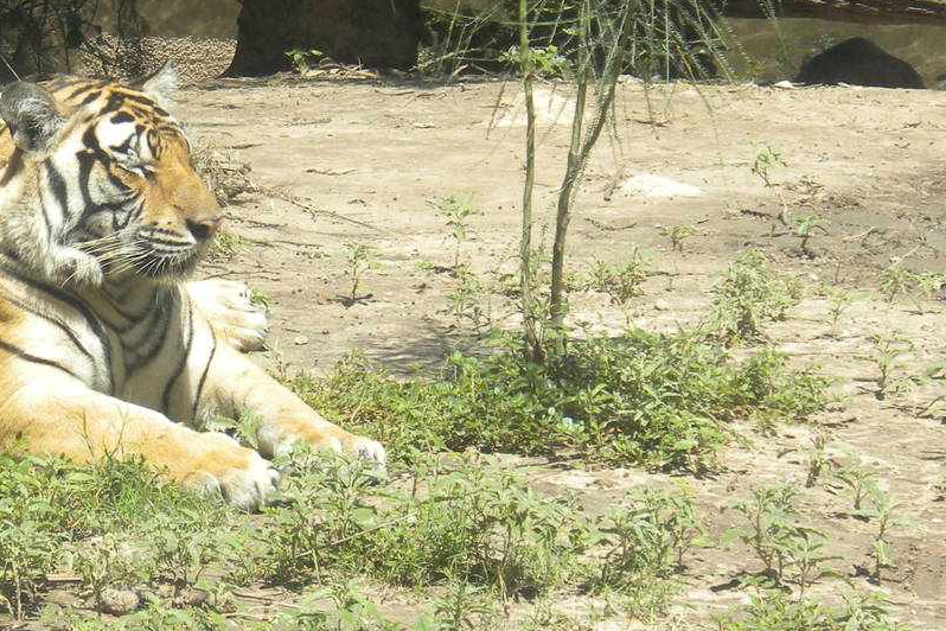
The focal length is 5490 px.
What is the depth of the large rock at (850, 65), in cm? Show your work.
Edges: (792, 80), (924, 85)
Real span ≈ 35.3 cm
Span in the image = √((924 − 792)² + (85 − 80)²) = 132 px
Depth = focal length × real span ÷ span in the image = 5490 × 35.3 ÷ 132 = 1468.2 cm
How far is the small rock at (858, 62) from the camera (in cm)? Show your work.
Edges: (795, 77), (923, 81)
Real span ≈ 34.5 cm
Span in the image = √((923 − 795)² + (81 − 77)²) = 128 px
Depth = focal length × real span ÷ span in the image = 5490 × 34.5 ÷ 128 = 1479.7 cm
